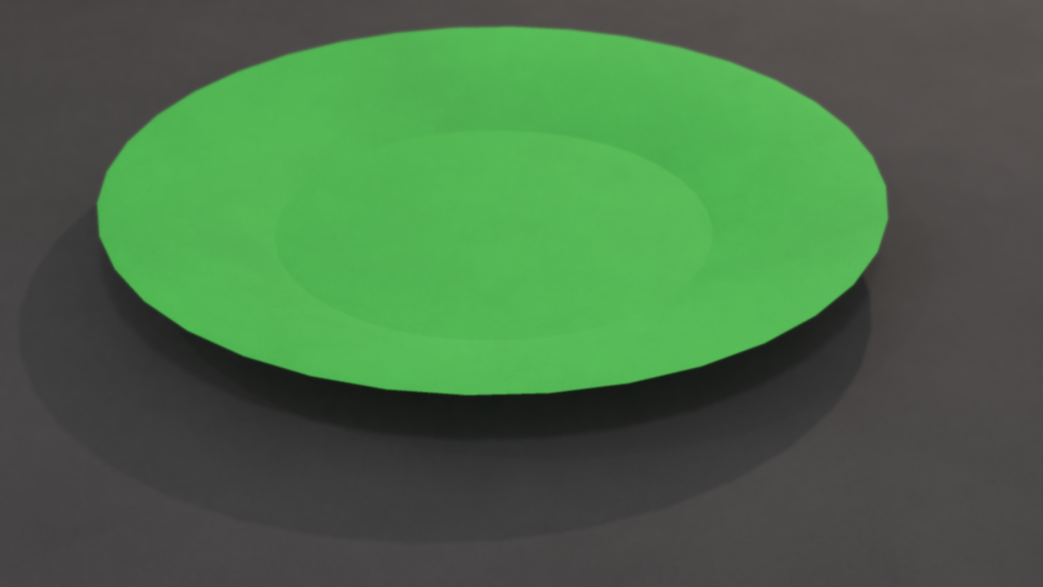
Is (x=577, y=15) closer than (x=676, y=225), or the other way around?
(x=676, y=225)

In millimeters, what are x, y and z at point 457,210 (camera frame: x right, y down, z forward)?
(-15, -20, 468)

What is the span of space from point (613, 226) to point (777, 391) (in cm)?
7.3

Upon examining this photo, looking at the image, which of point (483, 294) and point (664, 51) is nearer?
point (483, 294)

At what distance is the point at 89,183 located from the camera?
0.49 metres

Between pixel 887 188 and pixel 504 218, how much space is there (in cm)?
9.9

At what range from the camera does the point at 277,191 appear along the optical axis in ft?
1.55

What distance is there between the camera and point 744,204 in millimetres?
463

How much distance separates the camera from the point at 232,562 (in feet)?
1.17

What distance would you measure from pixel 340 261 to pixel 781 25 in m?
0.19

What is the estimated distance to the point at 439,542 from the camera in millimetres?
363

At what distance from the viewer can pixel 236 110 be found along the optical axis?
494mm

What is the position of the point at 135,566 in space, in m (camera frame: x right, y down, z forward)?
(-0.071, 0.050, 0.357)

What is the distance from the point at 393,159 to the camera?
19.36 inches

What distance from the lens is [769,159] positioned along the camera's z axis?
0.47m

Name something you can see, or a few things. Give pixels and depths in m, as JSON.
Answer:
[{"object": "plate", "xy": [492, 211], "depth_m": 0.468}]

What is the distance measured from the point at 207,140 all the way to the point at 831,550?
7.92 inches

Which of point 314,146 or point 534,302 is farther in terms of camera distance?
point 314,146
